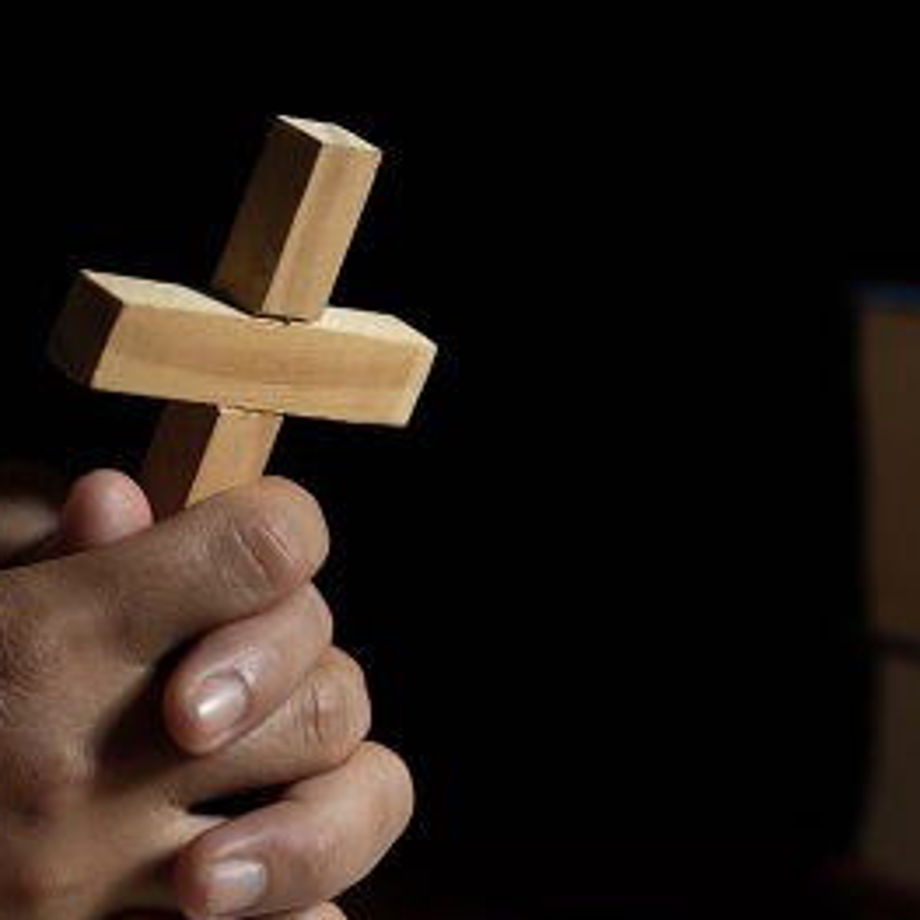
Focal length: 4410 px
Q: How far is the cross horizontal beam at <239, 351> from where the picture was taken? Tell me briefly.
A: Maybe 29.8 in.
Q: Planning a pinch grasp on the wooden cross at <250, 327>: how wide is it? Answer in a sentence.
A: My estimate is 2.7 in.
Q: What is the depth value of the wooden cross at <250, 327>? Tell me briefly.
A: 29.8 in.
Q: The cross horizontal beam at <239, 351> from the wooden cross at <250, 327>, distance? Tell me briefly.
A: Estimated: 0.2 in.
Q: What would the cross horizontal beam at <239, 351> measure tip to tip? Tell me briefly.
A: Best guess, 2.5 in.
